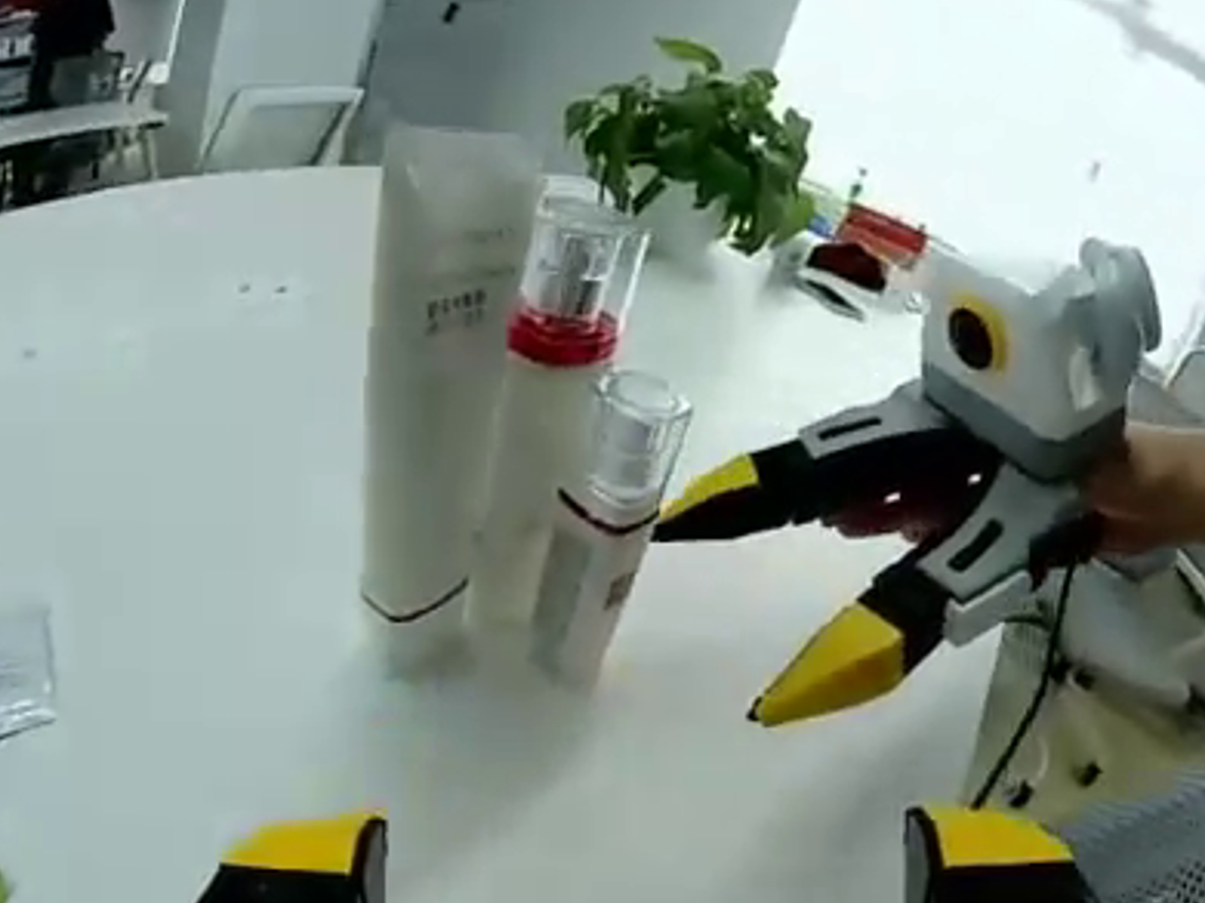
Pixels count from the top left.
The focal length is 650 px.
Operator: With +z pointing forward from the camera, does the potted plant have the greater z coordinate compared with the bottle @ 605,522?
Robot: yes
Operator: Which of the bottle @ 605,522 or the potted plant survives longer if the picture is cropped downward from its top?
Robot: the bottle
Operator: Scanning the photo bottom row first and moving up, which gets encountered later, the potted plant or the bottle @ 605,522?
Robot: the potted plant
